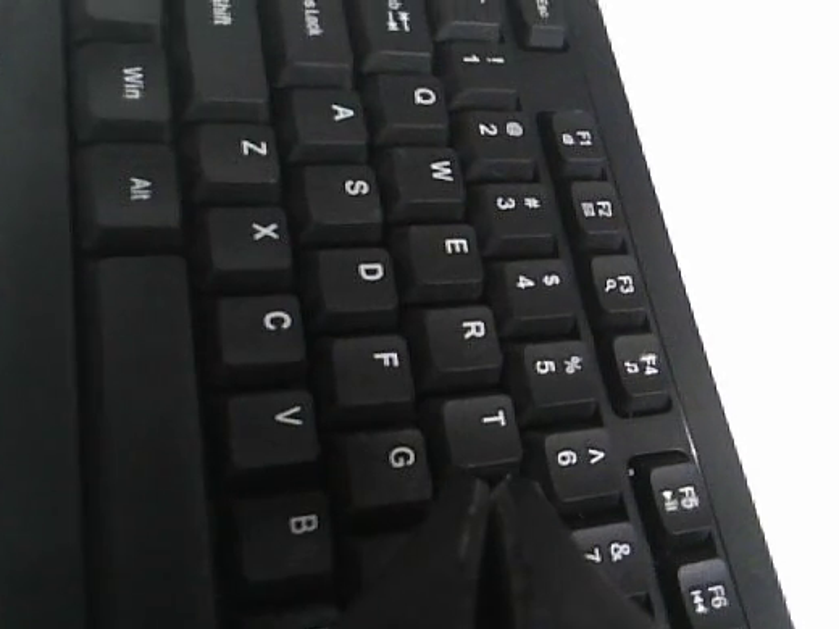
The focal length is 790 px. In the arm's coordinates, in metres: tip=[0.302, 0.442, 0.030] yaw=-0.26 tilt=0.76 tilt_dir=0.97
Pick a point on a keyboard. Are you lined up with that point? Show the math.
Keyboard: pixel (310, 258)
Spot straight below the gripper: (452, 585)
Offset right in the image ≈ -0.028 m
Offset up in the image ≈ 0.060 m
Image right, in the arm's axes = (cos(yaw), sin(yaw)) = (cos(-0.26), sin(-0.26)) = (0.966, -0.257)
Image up, in the arm's axes = (-sin(yaw), cos(yaw)) = (0.257, 0.966)
Move = offset right · image right + offset up · image up = -0.028 · (0.966, -0.257) + 0.060 · (0.257, 0.966) = (-0.012, 0.065) m
New position = tip + move = (0.302, 0.442) + (-0.012, 0.065) = (0.290, 0.507) m
Length of the move = √((-0.012)² + 0.065²) = 0.066 m
Lined up (within 0.02 m)? 0.066 ≥ 0.02, so no
